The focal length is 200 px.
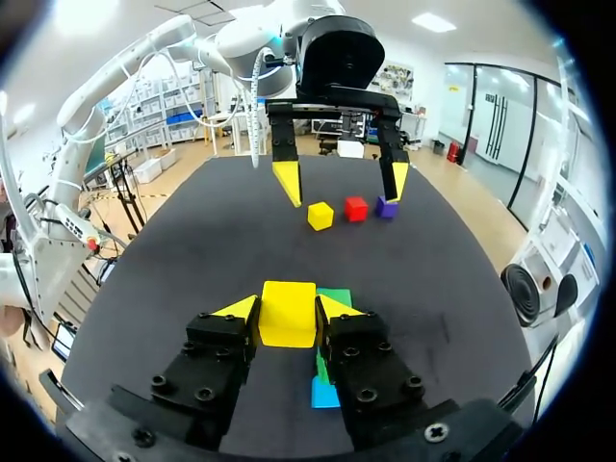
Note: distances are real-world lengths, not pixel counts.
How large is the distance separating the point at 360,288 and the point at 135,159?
4836 mm

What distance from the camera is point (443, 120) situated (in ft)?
11.222

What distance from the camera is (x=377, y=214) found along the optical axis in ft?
1.189

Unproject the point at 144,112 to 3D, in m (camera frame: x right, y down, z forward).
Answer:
(-3.616, -2.706, 3.352)

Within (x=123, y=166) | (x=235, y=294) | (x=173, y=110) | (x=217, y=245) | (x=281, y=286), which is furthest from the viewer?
(x=173, y=110)

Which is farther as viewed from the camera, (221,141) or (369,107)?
(221,141)

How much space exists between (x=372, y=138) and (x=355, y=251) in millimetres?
3952

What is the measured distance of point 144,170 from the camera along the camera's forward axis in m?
2.189

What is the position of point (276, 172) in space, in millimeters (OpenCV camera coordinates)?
(-15, -42, 164)

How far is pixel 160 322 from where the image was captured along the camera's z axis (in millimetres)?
183

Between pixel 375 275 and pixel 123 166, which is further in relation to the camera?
pixel 123 166

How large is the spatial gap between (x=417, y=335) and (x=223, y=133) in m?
4.355

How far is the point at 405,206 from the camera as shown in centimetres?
38.4

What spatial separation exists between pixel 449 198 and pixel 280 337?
2.712 metres

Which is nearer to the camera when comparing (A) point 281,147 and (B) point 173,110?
(A) point 281,147

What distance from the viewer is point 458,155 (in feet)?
10.241

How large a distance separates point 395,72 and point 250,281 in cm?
491.7

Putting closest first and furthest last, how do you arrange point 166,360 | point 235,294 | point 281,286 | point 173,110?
1. point 281,286
2. point 166,360
3. point 235,294
4. point 173,110

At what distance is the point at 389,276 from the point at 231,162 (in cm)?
51.5

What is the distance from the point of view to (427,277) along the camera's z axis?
0.240m

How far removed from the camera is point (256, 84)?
0.235 metres

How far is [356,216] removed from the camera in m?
0.339

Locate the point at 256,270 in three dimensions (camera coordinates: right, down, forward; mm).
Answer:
(-50, 61, 259)
